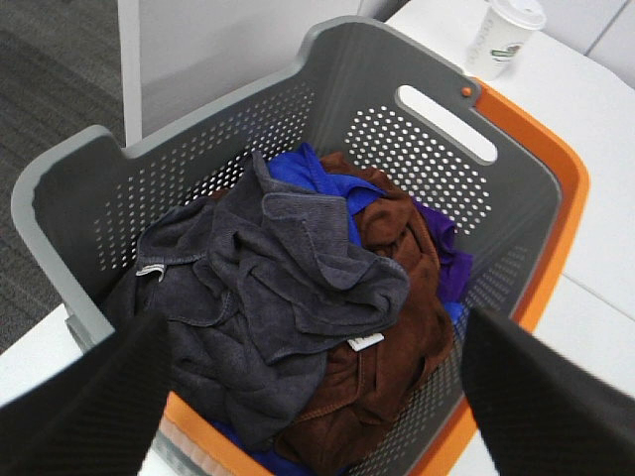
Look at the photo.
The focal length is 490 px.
At what distance from the camera does the point at [208, 238] appear, in meters? Round it. Answer in a sentence. The distance from the camera to the point at [208, 238] is 0.38 m.
Camera-wise, the brown cloth at [397, 338] or the white paper cup at [505, 34], which is closer? Answer in a sentence. Comparing how far the brown cloth at [397, 338] and the white paper cup at [505, 34] are from the camera, the nearer is the brown cloth.
how far away is the charcoal towel at [269, 283] from the camera in this shot
Report lengths in meters. Round it. Answer in a sentence. The distance from the camera to the charcoal towel at [269, 283] is 0.38 m.
Estimate the camera's range to the point at [124, 211]. Report lengths in meters. Round it. Answer in a sentence. Measured from the camera, the point at [124, 211] is 0.36 m away.
Does the point at [475, 68] lie beyond 0.4 m of the camera? Answer yes or no. Yes
depth from camera for the blue cloth at [313, 174]
Report lengths in meters. Round it. Answer in a sentence. The blue cloth at [313, 174] lies at roughly 0.47 m from the camera.
Estimate, in the real 3D scene, the distance from the white paper cup at [505, 34] to the brown cloth at [397, 338]. Report lengths in meters. Round it. Answer in a sentence. The Euclidean distance from the white paper cup at [505, 34] to the brown cloth at [397, 338] measures 0.57 m.
